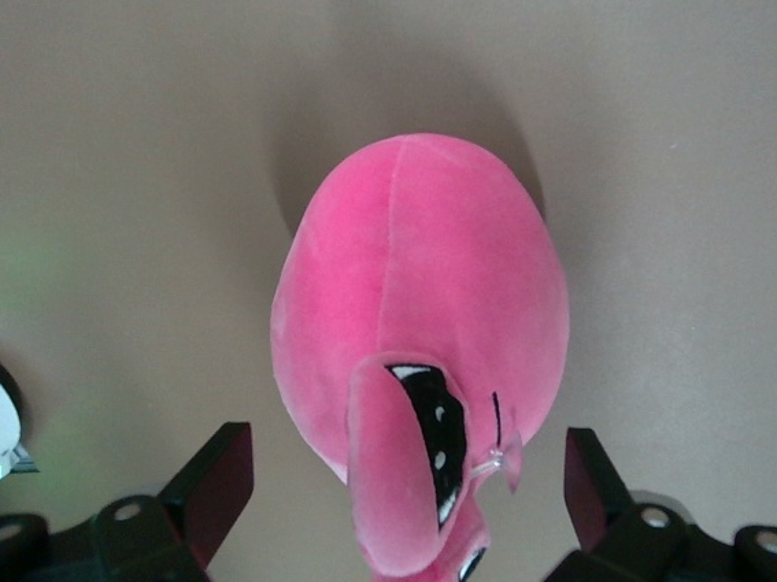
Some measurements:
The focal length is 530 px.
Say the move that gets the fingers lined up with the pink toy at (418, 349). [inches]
right: 0.1 inches, up: 1.1 inches
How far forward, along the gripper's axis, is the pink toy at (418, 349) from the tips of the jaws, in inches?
0.9 inches
